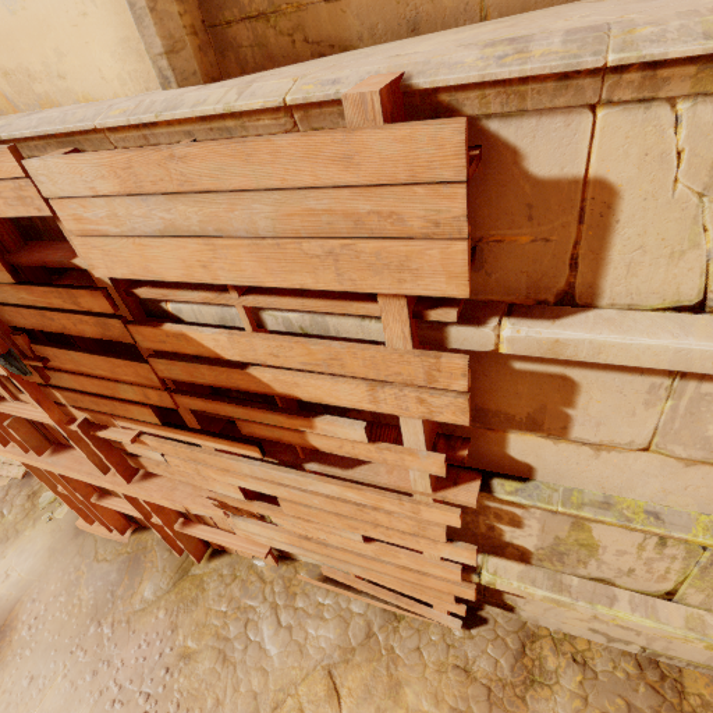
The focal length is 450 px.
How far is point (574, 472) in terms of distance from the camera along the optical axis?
96.8 inches

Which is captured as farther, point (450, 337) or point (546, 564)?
point (546, 564)

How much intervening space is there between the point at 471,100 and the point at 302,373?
1433mm

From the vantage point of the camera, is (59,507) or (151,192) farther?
(59,507)

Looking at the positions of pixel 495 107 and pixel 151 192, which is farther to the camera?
pixel 151 192

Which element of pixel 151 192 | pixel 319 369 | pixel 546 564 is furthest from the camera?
pixel 546 564

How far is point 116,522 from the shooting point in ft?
18.7

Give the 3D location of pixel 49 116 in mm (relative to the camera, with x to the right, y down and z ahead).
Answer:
(-1520, -1188, 2266)

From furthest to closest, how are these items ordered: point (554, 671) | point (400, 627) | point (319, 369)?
point (400, 627) → point (554, 671) → point (319, 369)

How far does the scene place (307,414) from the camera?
8.41 ft

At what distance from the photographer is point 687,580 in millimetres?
2591

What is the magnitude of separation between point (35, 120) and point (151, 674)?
4.91 m

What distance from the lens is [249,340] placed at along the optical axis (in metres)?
2.27

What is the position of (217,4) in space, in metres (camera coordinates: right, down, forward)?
(-0.73, -1.86, 2.42)

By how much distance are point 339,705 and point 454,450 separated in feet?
9.50

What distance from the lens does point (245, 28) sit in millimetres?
2489

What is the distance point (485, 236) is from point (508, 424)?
110 centimetres

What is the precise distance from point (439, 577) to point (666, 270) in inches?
106

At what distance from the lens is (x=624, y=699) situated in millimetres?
3239

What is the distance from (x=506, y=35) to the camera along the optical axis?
1.98 m

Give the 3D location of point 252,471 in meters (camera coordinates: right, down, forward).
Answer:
(-0.76, 0.85, 3.28)

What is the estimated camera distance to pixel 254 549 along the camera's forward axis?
4.43m

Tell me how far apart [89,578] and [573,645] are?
548cm
